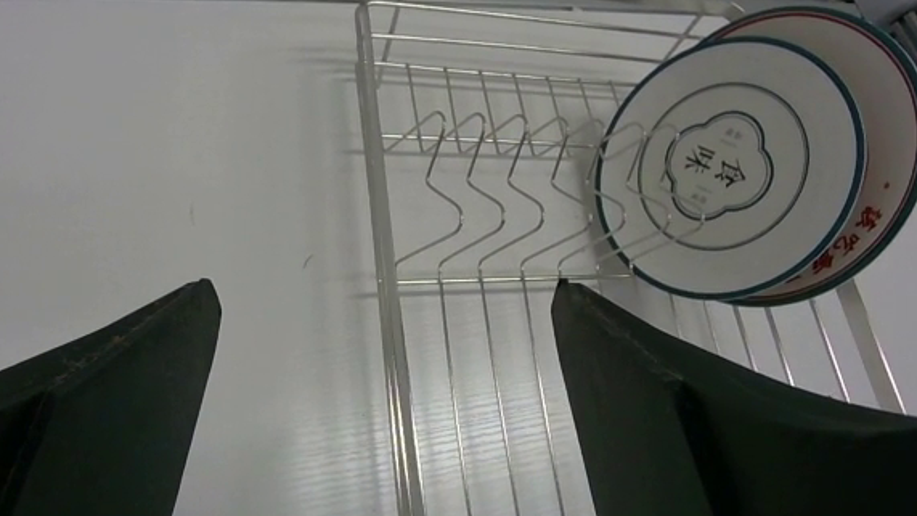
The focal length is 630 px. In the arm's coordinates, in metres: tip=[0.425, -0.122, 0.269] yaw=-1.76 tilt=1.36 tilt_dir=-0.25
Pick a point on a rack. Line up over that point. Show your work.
Rack: at (492, 98)
Where the gripper would land: (279, 446)
Offset right in the image ~ 0.150 m
Offset up in the image ~ 0.275 m
Image right, in the arm's axes = (cos(yaw), sin(yaw)) = (cos(-1.76), sin(-1.76)) = (-0.188, -0.982)
Image up, in the arm's axes = (-sin(yaw), cos(yaw)) = (0.982, -0.188)
Move = offset right * image right + offset up * image up = 0.150 * (-0.188, -0.982) + 0.275 * (0.982, -0.188) = (0.242, -0.199) m
Goal = tip + move = (0.425, -0.122) + (0.242, -0.199) = (0.667, -0.321) m
Distance to move = sqrt(0.242**2 + (-0.199)**2) = 0.313 m
Lined up before the move (within 0.02 m)? 0.313 >= 0.02, so no
